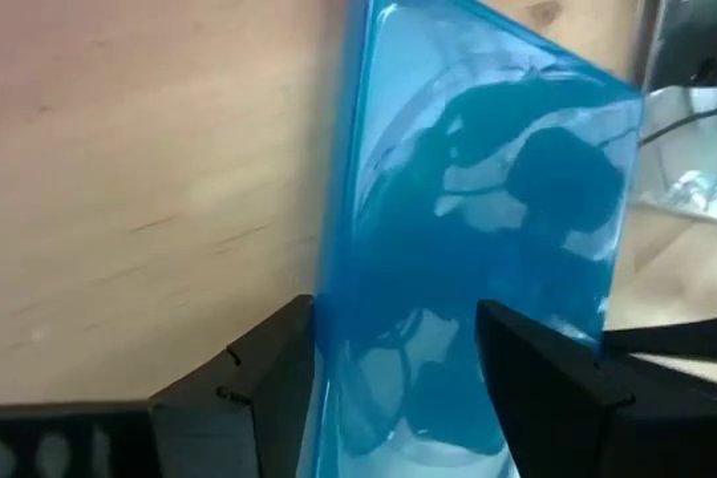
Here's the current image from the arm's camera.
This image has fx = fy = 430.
Looking at the gripper, is the blue case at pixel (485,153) off to its left or its right?
Right

At what distance from the camera does the blue case appear?
13.2cm

vertical offset, wrist-cam image, gripper line to the blue case
Up 3.6cm

